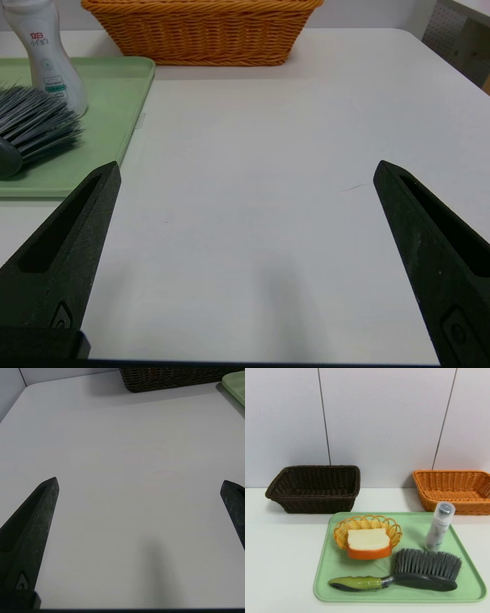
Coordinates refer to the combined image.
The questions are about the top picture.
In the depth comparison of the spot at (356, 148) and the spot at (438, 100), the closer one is the spot at (356, 148).
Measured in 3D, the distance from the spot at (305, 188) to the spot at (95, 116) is 0.23 meters.
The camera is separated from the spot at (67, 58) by 0.31 meters.
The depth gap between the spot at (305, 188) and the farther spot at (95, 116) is 0.07 meters.
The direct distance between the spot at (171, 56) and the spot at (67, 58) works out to 0.16 meters.
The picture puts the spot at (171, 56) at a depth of 0.44 meters.
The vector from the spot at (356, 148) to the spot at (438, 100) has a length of 0.15 meters.
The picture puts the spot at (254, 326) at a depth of 0.19 meters.
